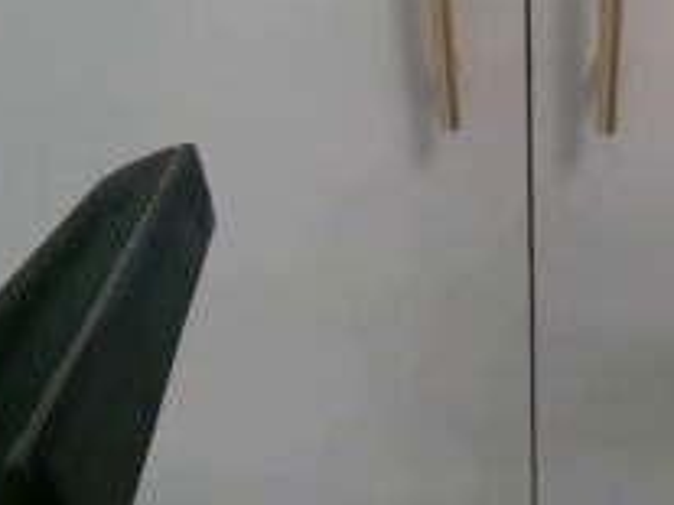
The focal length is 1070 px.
Q1. What distance is the point at (395, 60) from the camera at, in m?
A1. Approx. 0.542 m.

Q2. I want to know how far the point at (564, 337) is from the camera. (in m)
A2. Approx. 0.675 m.

Q3. Tell me: the point at (470, 412) or the point at (92, 37), which is nearer the camera?
A3. The point at (92, 37).

Q4. Say the depth of the point at (229, 294). (in m)
A4. Approx. 0.681 m.

